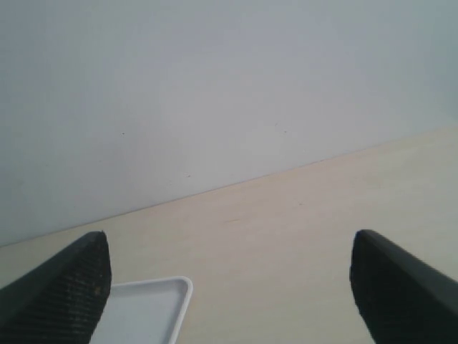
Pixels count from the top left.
Operator: hmm, the white tray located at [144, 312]... left of my hand or right?
Robot: The white tray? left.
Operator: What is the depth gap between the gripper fingertips and the white tray, along the approach direction only?
Robot: I'd say 254mm.
Operator: Along the tool's up/down axis, how far is the white tray from the gripper's pointing line?
Robot: Move 266mm down.
